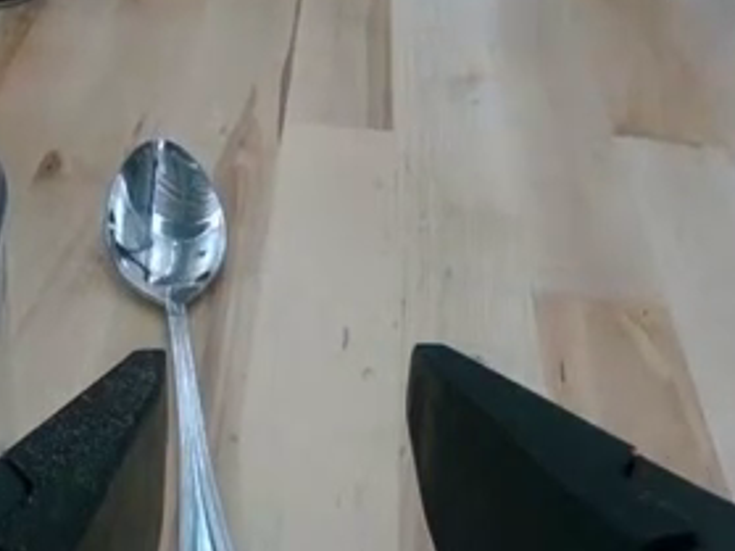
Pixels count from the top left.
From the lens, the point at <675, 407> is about twenty-six centimetres away.
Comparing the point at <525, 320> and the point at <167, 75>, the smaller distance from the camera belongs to the point at <525, 320>.
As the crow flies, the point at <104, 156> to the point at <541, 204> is sixteen centimetres.
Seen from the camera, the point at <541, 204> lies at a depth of thirty-two centimetres.
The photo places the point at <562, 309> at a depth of twenty-nine centimetres.
